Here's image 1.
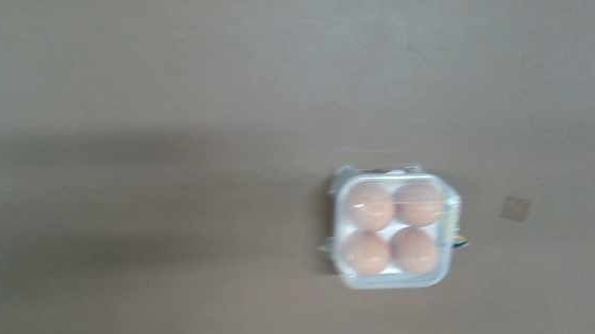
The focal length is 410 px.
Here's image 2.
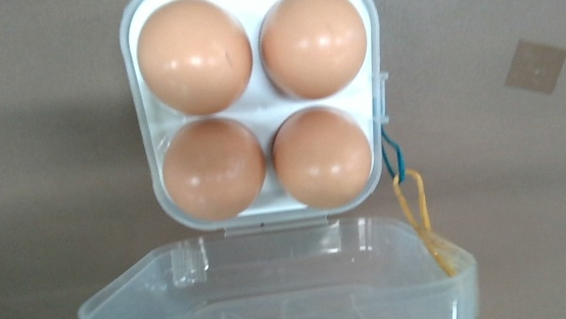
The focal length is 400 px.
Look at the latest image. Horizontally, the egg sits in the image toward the left.
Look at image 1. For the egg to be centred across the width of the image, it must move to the left.
